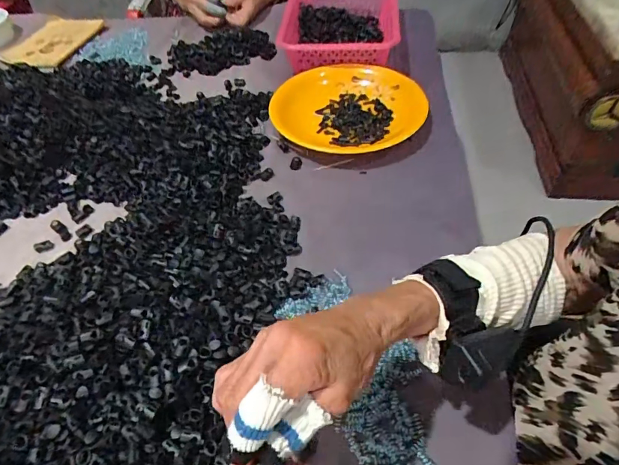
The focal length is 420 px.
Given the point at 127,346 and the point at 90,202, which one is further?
the point at 90,202

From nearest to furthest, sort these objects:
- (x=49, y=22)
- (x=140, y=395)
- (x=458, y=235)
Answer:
(x=140, y=395)
(x=458, y=235)
(x=49, y=22)

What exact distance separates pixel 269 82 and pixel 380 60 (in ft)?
0.823

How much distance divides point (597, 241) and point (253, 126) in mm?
528

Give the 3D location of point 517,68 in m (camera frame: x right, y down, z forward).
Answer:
(0.708, -0.558, 1.429)

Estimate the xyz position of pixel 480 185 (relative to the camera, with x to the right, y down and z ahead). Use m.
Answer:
(0.780, -0.213, 1.912)

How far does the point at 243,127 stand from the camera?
0.685 meters

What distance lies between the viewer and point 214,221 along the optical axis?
21.06 inches

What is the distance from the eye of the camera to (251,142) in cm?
66.4

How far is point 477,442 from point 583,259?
18.2cm

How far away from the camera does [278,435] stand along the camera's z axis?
0.764 ft

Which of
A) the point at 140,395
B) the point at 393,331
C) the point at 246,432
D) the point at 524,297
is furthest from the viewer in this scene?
the point at 140,395

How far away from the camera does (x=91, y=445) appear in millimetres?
363

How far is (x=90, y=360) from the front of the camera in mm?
407

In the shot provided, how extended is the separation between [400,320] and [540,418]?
0.587ft

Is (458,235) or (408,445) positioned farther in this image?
(458,235)

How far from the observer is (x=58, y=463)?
35.1cm

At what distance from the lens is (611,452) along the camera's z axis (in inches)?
11.61

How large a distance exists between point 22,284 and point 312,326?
0.430 metres

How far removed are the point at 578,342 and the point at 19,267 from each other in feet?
2.012

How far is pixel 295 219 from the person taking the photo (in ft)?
1.809

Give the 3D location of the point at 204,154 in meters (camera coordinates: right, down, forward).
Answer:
(-0.152, -0.113, 0.607)

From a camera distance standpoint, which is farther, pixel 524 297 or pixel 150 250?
pixel 150 250
